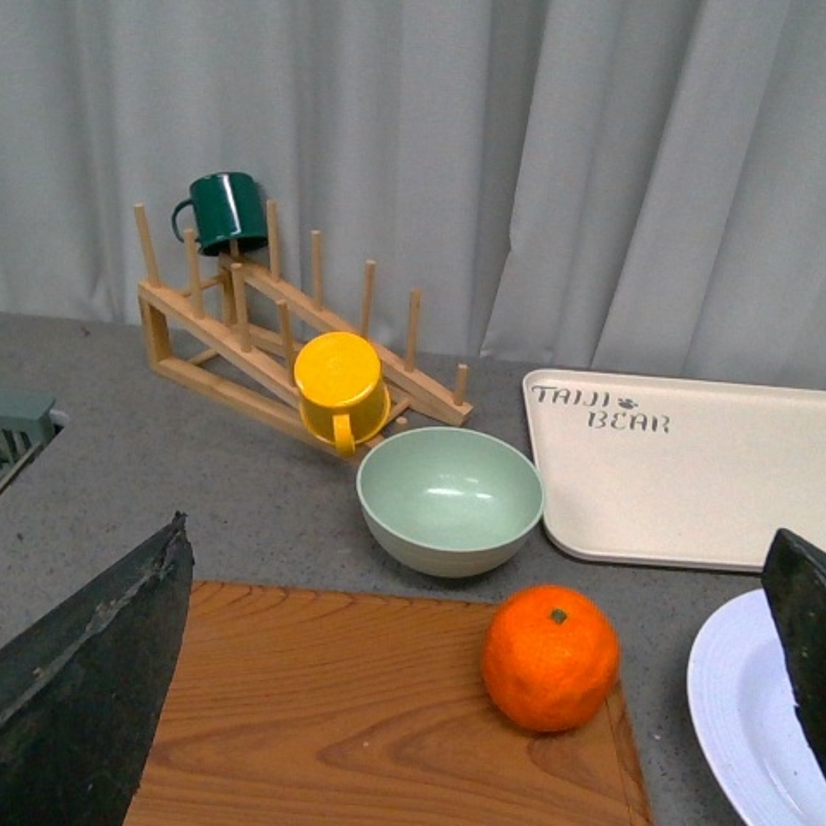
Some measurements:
In the left-right direction, how far is the orange from the fingers?
6.4 centimetres to the right, more or less.
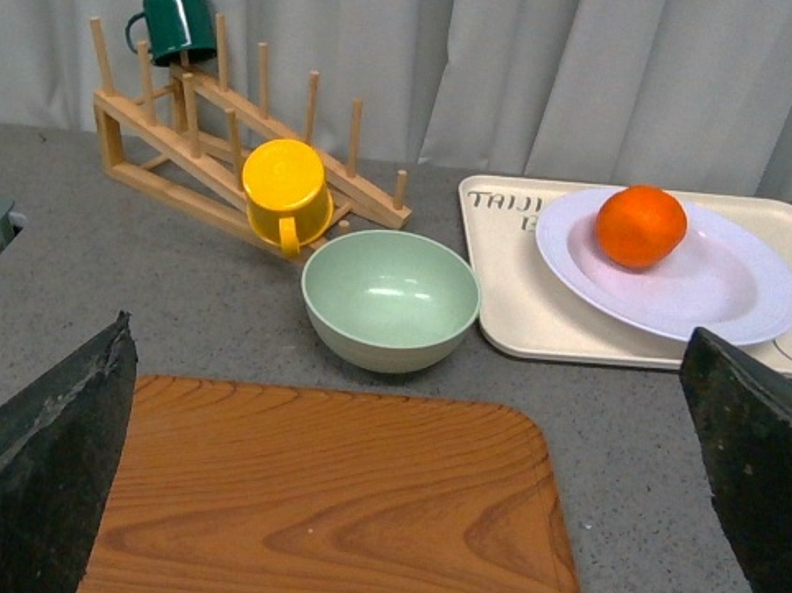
In the left-right direction, how far is the wooden board at (329, 503) from the fingers?
1.7 centimetres to the left, more or less.
